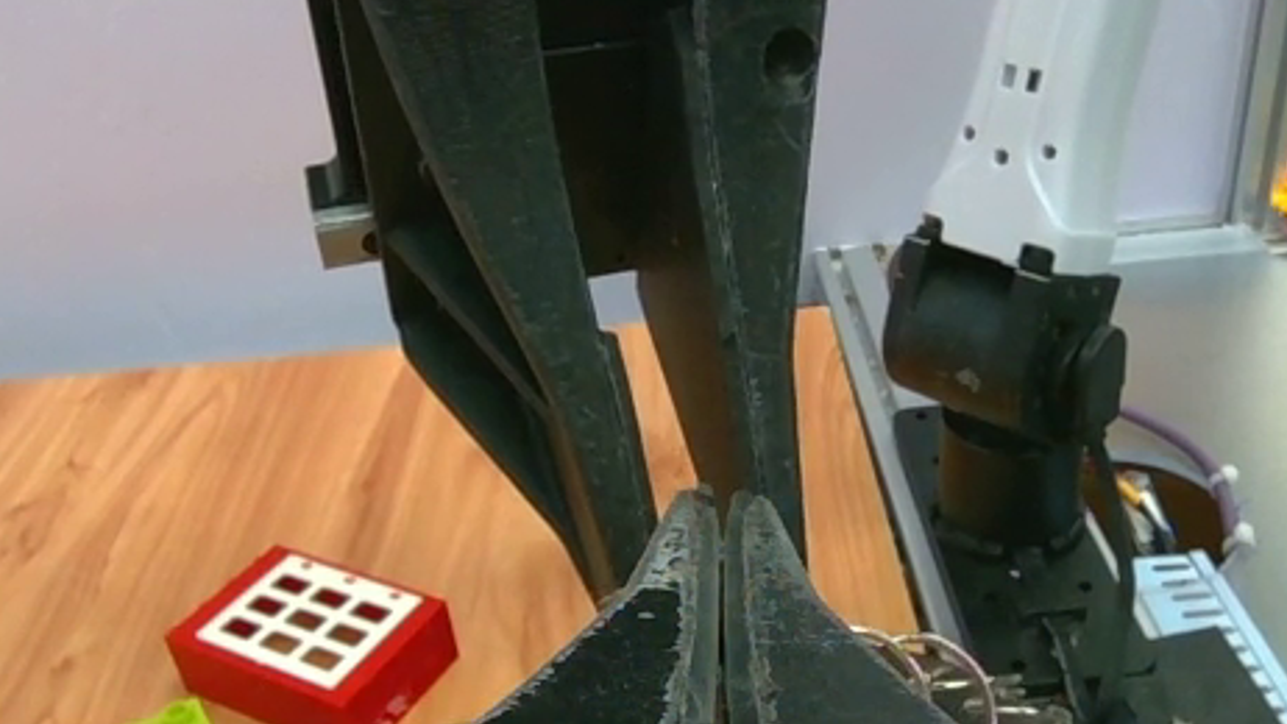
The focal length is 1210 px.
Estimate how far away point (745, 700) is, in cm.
8.5
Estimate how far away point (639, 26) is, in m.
0.174
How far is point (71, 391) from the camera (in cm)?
72.2
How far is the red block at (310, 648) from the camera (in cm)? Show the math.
Actual size ≈ 10.2 cm
Endpoints: (196, 610), (426, 687)
Size in pixels = sqrt((426 - 196)^2 + (687 - 610)^2) = 243 px
Depth = focal length * actual size / size in pixels = 1210 * 10.2 / 243 = 50.8 cm
